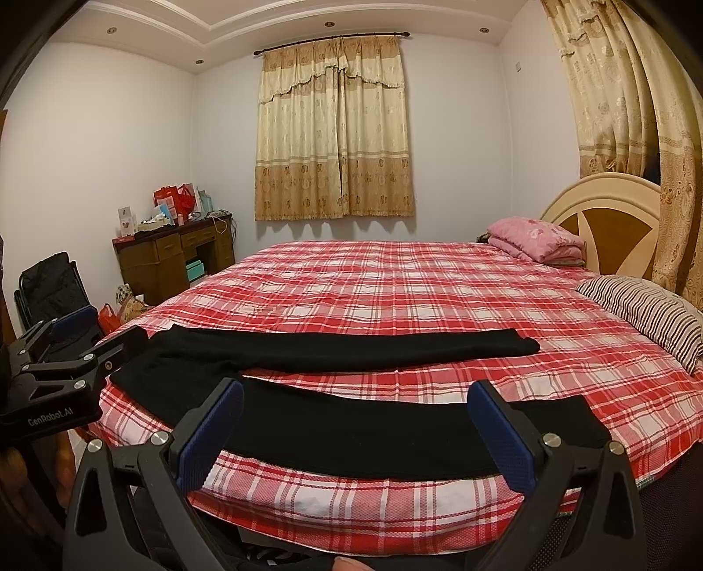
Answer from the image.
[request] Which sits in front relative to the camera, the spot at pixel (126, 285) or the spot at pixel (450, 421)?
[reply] spot at pixel (450, 421)
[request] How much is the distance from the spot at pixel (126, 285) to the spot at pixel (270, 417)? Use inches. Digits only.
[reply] 88.8
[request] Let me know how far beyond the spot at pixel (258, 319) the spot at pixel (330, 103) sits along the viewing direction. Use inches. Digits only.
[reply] 51.2
